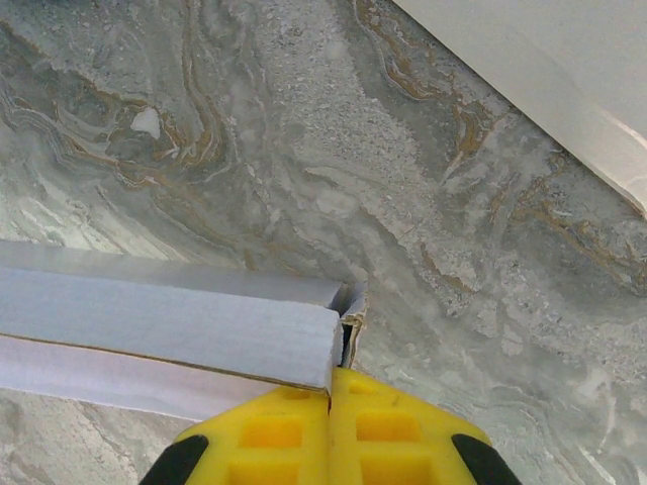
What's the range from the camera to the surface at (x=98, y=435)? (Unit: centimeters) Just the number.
24.9
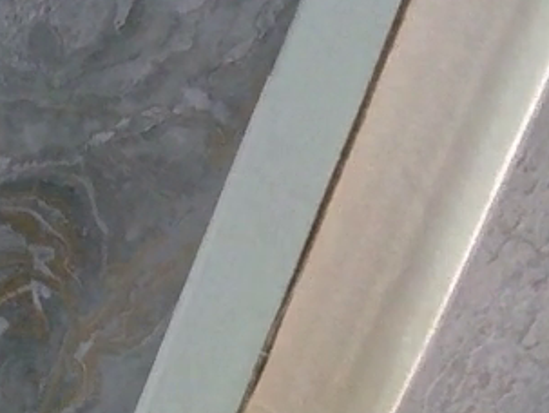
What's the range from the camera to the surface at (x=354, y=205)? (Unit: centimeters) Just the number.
8.0
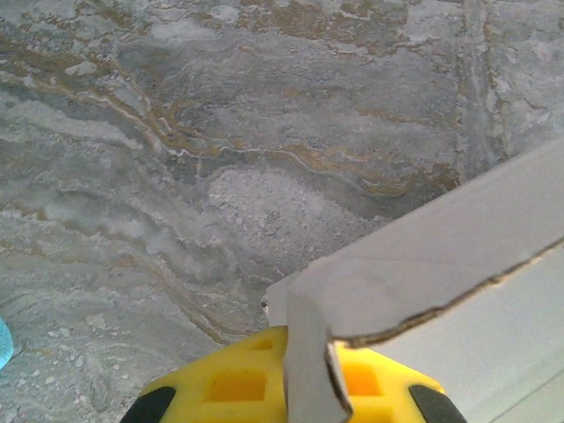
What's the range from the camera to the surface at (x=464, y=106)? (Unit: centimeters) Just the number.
25.9
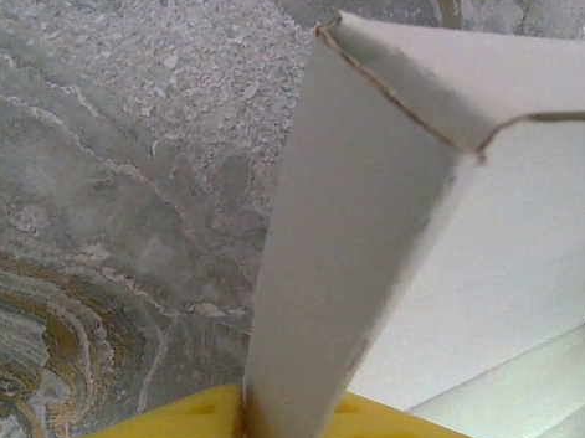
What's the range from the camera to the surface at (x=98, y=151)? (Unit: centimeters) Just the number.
10.6
